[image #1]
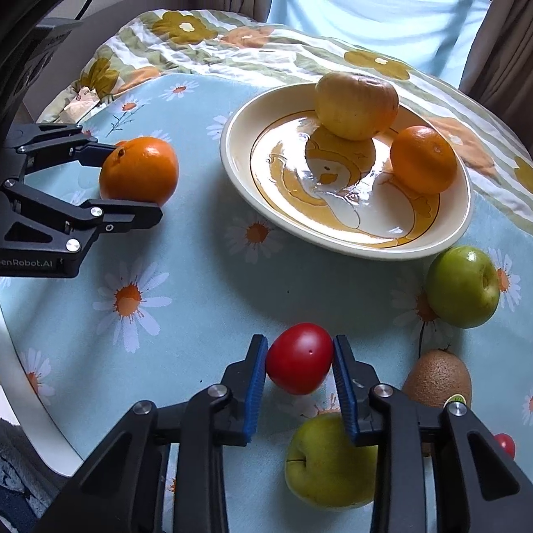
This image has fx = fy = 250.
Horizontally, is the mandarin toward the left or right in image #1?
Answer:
left
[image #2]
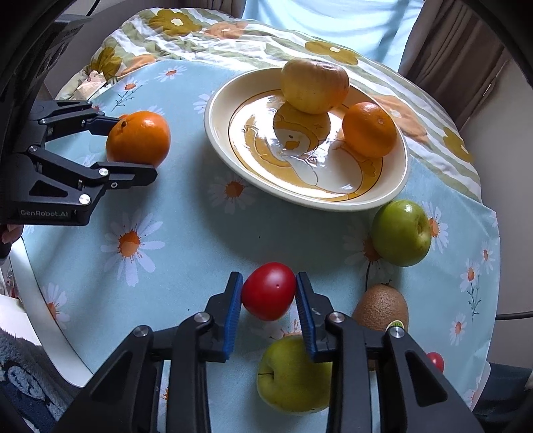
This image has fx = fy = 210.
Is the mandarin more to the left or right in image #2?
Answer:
left
